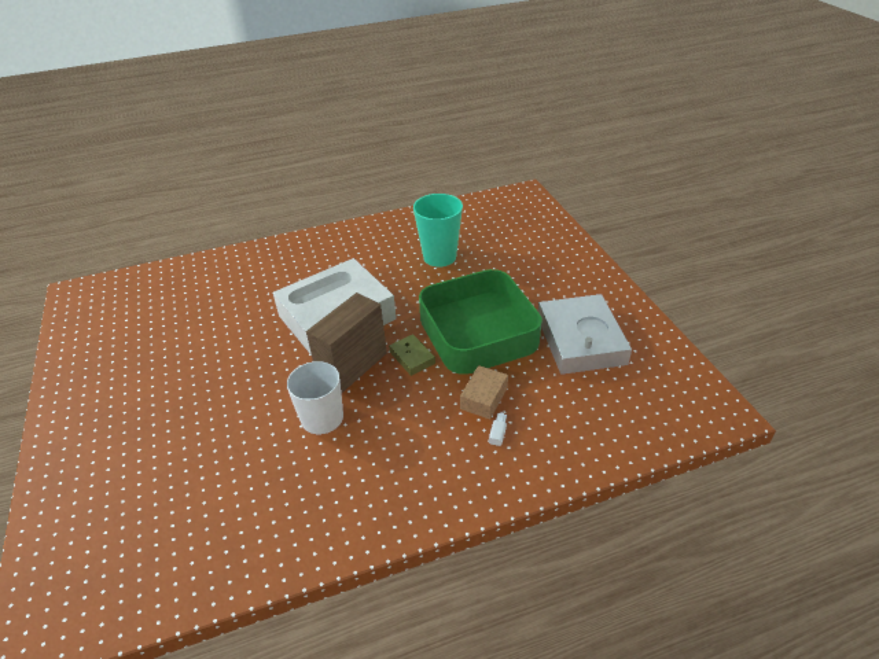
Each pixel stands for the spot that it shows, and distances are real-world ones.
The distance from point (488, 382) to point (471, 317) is 0.16m.
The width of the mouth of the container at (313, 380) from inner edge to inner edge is 0.06m.
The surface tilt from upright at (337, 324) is 90°.
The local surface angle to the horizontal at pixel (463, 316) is 0°.
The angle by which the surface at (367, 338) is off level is 90°.
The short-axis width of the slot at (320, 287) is 0.04m.
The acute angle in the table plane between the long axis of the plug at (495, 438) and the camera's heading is 18°.
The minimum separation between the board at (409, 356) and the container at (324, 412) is 0.11m.
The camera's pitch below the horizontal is 42°.
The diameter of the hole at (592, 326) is 0.05m.
